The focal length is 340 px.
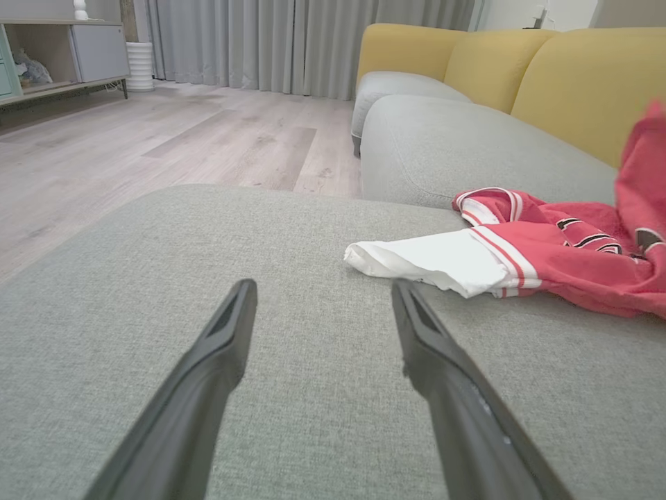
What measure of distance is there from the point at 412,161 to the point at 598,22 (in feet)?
4.85

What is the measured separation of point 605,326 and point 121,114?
258.7cm

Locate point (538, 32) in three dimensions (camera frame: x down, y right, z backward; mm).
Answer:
(-906, 858, -1428)

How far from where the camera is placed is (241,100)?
2860mm

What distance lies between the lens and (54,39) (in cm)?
188.8

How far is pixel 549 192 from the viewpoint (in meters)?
0.58

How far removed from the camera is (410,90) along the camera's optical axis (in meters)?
1.66

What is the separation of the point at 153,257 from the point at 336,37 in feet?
11.58

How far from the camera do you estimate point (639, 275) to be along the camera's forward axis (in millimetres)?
247

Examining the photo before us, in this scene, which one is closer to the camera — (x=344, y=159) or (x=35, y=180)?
(x=35, y=180)

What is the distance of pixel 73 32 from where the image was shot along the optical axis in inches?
74.08

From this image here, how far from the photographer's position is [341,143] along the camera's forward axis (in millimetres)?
2036

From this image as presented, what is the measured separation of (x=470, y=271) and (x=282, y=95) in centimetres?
340.6

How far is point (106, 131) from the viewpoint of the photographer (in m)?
1.75

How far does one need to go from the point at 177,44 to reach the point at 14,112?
1772 millimetres

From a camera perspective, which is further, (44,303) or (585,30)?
(585,30)

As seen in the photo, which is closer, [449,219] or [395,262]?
[395,262]

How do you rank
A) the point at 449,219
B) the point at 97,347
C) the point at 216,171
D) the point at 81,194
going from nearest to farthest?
the point at 97,347 → the point at 449,219 → the point at 81,194 → the point at 216,171

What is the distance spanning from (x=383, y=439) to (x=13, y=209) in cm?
134.7

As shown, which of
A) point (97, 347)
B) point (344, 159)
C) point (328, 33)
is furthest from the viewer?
point (328, 33)

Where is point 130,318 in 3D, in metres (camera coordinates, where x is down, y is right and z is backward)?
(0.044, -0.129, -0.209)

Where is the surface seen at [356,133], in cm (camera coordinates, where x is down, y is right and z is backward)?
(-59.9, 12.2, -177.5)

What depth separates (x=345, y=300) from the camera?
0.23 m
